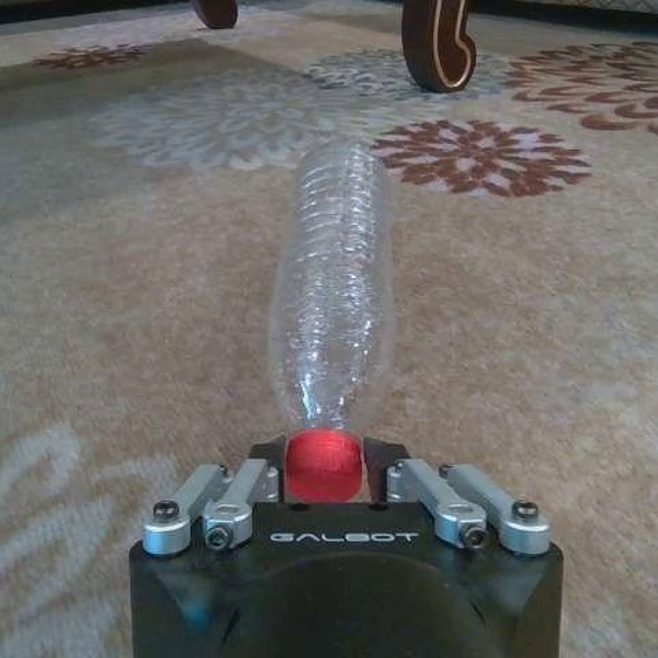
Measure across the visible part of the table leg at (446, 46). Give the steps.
Physical span ≈ 10.0 cm
Edges: (402, 46), (474, 46)
Span in pixels = 474 - 402 = 72 px
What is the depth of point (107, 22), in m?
1.34
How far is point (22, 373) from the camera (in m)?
0.30
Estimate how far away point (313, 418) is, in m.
0.21
